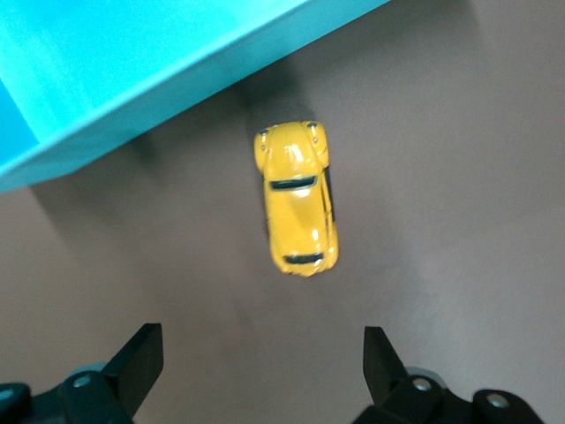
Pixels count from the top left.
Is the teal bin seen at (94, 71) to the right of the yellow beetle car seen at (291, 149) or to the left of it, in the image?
left
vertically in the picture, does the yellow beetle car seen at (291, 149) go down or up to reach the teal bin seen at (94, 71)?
up
